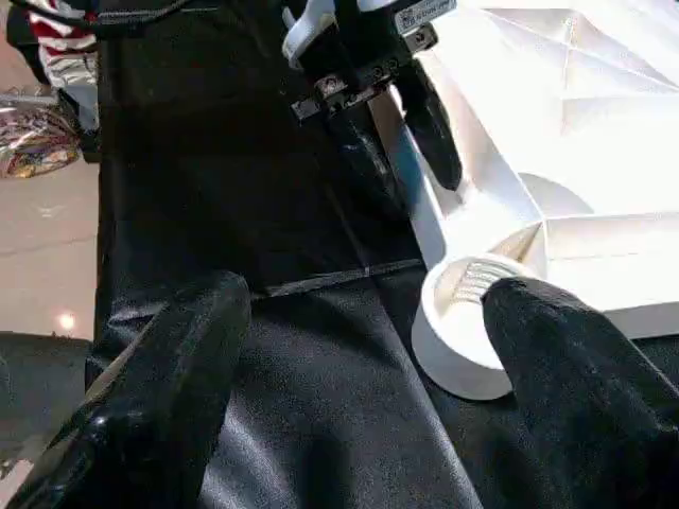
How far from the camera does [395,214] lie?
0.245 metres

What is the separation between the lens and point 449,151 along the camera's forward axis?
0.237m

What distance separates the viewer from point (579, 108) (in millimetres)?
319

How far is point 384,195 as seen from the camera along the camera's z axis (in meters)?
0.243

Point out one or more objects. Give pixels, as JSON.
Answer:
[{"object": "small white label", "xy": [424, 14]}]
